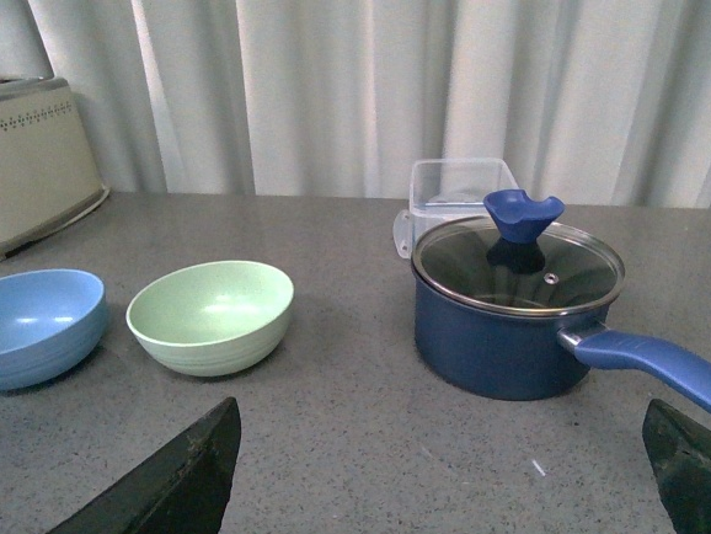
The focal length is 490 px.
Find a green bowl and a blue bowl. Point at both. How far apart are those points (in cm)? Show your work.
Green bowl: pixel (210, 319), depth: about 45.8 cm
Blue bowl: pixel (52, 310), depth: about 45.3 cm
Difference in the image plane: about 14.8 cm
Depth difference = 45.8 - 45.3 = 0.5 cm
Straight-line distance = sqrt(difference in the image plane^2 + depth difference^2) = sqrt(14.8^2 + 0.5^2) = 14.8 cm
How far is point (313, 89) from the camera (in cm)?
71.5
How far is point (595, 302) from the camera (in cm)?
33.7
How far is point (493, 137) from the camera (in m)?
0.710
